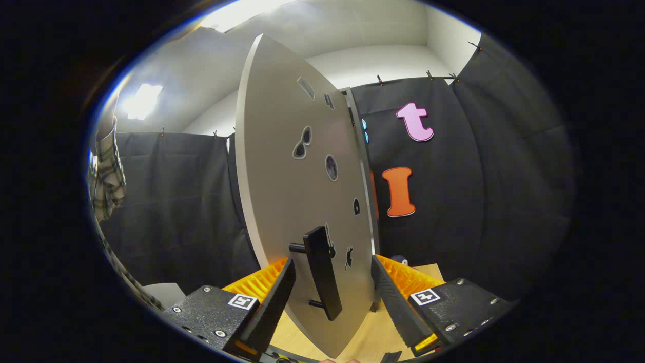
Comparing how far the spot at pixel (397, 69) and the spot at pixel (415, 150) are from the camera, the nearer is the spot at pixel (415, 150).
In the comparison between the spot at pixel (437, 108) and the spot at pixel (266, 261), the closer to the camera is the spot at pixel (266, 261).
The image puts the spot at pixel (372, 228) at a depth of 41.9 centimeters.
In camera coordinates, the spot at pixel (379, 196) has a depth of 88.2 centimeters.
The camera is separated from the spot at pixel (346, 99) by 44.9 centimeters.
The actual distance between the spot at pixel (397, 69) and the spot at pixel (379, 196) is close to 122.9 centimeters.
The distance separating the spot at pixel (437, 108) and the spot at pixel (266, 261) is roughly 114.4 centimeters.
